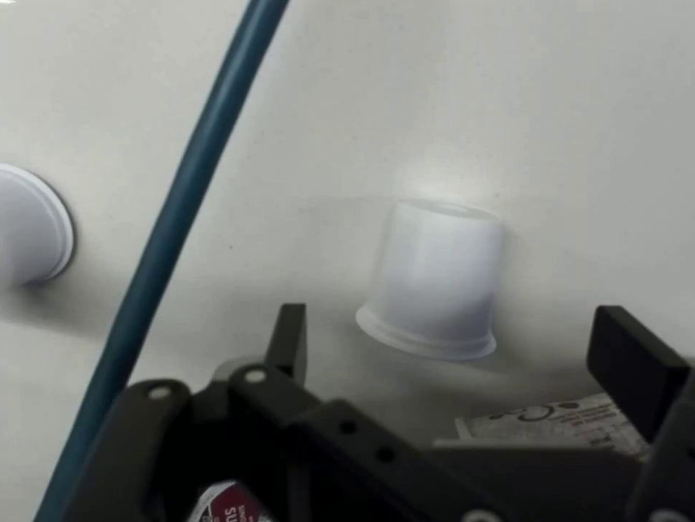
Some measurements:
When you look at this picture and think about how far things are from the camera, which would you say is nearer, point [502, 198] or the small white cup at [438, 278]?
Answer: small white cup at [438, 278]
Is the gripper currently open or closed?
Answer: The gripper is open.
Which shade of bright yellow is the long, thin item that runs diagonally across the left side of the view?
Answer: The long, thin item is not yellow; it is a dark teal blue.
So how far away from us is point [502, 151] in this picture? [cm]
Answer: 18.8
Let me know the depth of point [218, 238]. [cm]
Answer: 20.9
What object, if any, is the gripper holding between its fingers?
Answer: The gripper is not holding anything between its fingers.
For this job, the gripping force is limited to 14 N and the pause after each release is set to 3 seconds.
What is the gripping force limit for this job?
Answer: The gripping force limit for this job is 14 N.
